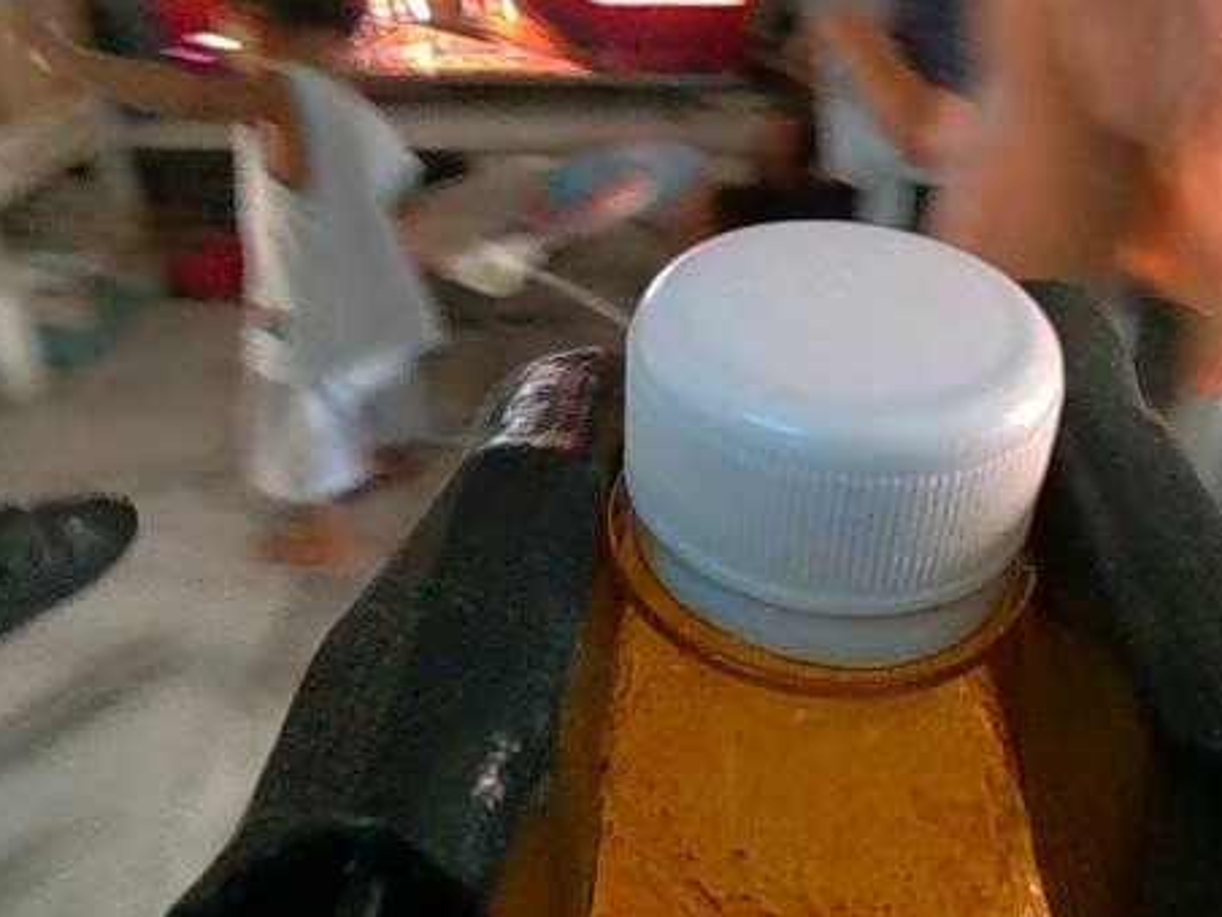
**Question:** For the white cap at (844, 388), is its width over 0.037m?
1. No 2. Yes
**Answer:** 1

